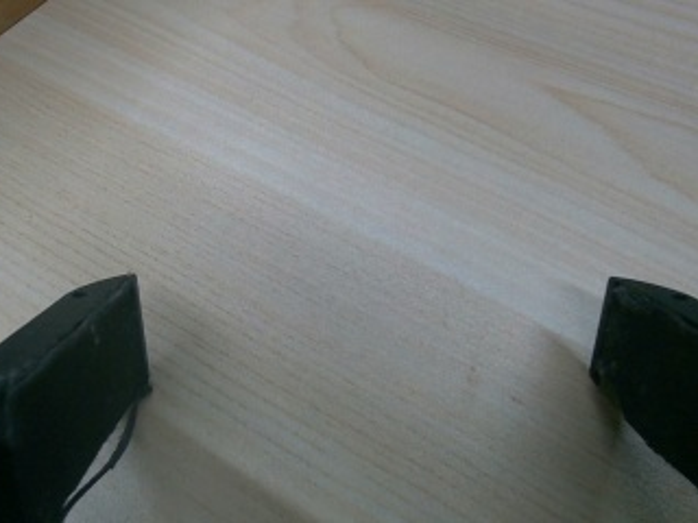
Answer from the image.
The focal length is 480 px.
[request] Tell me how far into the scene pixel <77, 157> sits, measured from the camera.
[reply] 14.6 centimetres
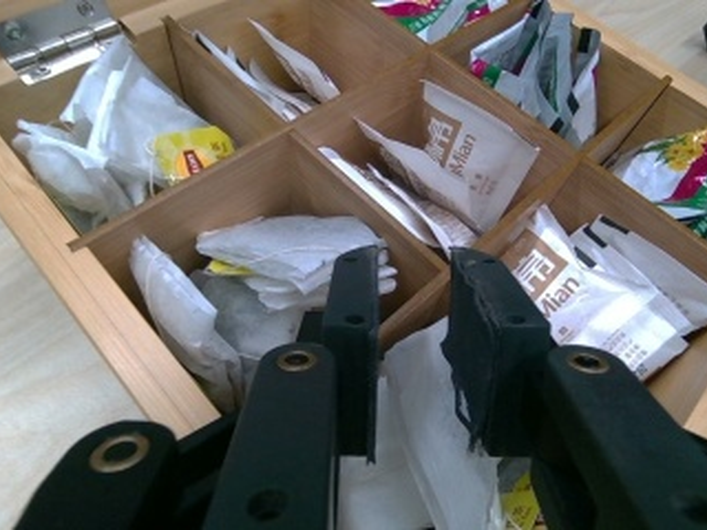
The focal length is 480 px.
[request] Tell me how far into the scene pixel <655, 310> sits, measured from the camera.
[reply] 15.8 centimetres
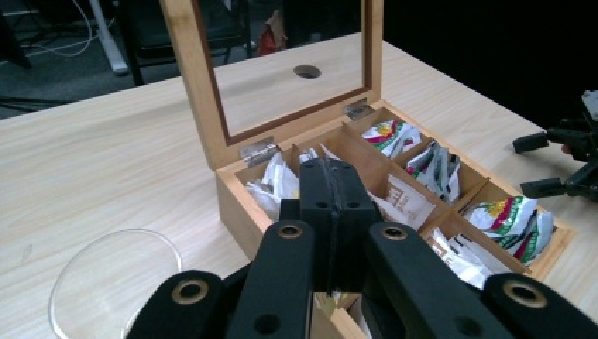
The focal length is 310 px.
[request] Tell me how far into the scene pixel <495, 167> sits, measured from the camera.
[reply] 42.9 centimetres
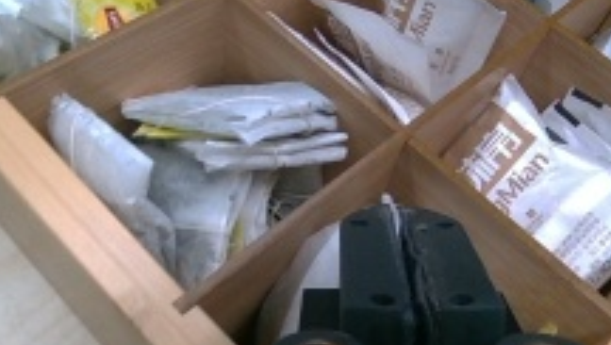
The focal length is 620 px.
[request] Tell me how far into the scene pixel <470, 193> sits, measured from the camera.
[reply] 15.0 centimetres
